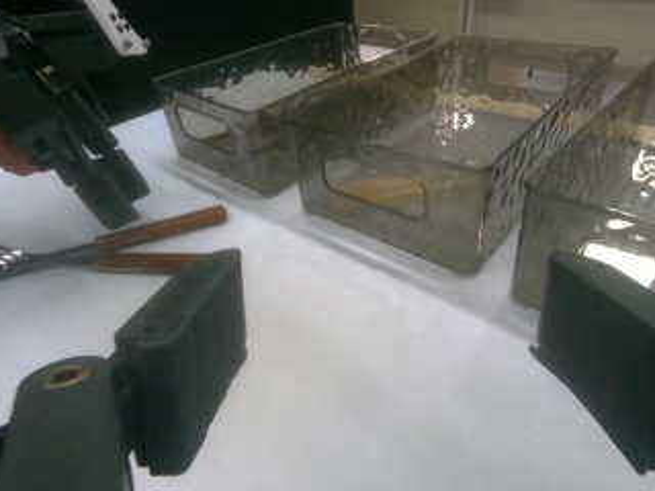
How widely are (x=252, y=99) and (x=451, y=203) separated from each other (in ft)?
1.087

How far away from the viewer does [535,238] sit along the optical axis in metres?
0.226

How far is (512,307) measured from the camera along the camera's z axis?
252mm

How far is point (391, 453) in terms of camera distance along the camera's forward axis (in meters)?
0.195

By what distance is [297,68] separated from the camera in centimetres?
54.0

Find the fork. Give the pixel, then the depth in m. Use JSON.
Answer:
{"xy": [31, 252], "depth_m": 0.353}

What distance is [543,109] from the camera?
43.8 centimetres

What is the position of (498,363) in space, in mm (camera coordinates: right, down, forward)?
(88, 61, 224)

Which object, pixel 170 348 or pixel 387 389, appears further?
pixel 387 389

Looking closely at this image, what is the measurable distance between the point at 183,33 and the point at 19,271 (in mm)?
1026

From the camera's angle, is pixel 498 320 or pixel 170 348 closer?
pixel 170 348

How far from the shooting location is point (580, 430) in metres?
0.191

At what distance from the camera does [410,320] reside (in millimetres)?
255

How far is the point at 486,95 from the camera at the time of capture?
470 millimetres

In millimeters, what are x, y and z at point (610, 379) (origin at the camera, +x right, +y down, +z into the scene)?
(50, 24, 76)

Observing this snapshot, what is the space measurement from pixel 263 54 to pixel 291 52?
0.140ft

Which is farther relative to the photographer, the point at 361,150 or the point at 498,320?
the point at 361,150

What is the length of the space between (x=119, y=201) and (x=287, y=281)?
0.130 m
